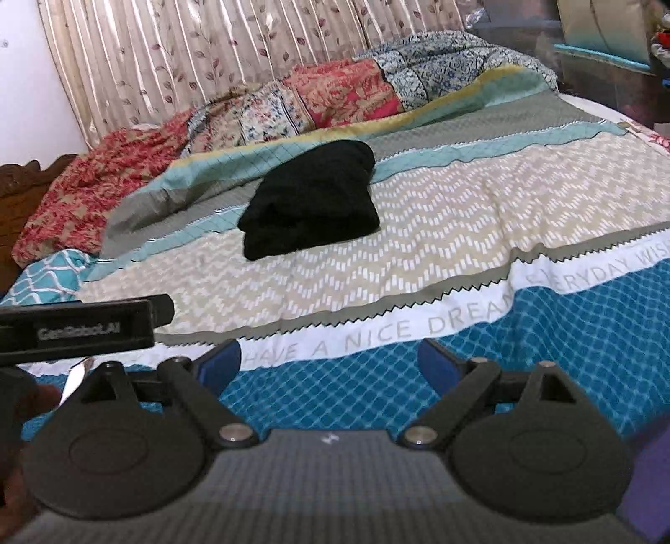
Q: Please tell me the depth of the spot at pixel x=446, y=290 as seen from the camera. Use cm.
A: Approximately 27.8 centimetres.
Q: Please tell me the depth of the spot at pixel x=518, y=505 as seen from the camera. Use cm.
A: Approximately 3.2 centimetres.
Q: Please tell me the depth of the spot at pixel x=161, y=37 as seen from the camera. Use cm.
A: Approximately 100.7 centimetres.
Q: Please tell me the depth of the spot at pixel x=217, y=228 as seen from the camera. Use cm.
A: Approximately 60.9 centimetres.
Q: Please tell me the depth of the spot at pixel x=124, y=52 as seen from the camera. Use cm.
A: Approximately 100.9 centimetres.
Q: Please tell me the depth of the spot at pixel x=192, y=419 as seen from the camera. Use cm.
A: Approximately 6.2 centimetres.
